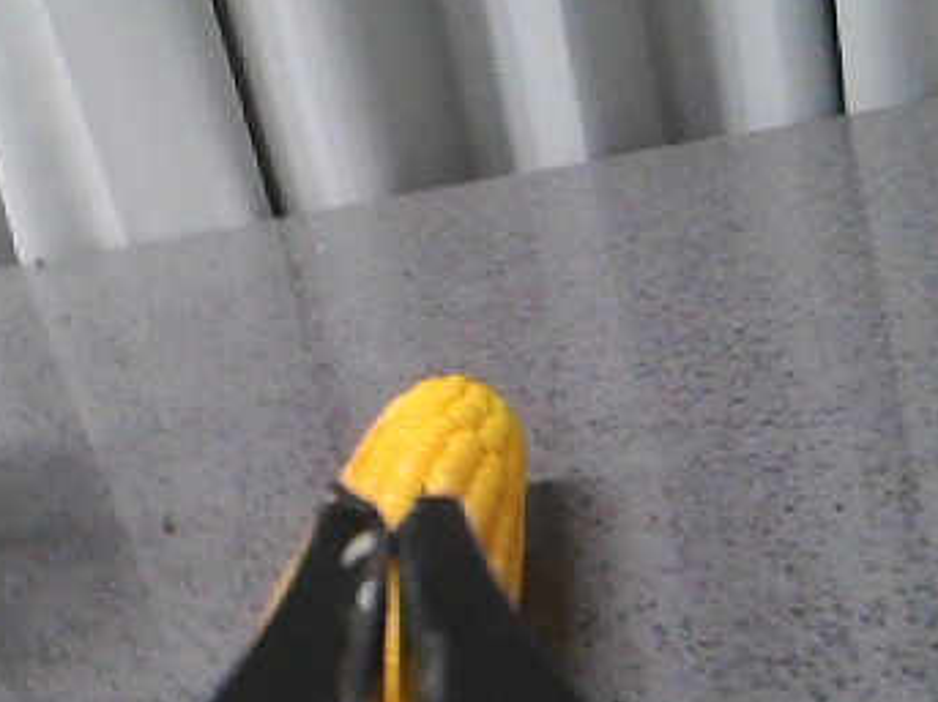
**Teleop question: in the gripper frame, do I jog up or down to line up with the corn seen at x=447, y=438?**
Down.

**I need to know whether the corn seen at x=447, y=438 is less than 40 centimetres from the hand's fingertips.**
Yes.

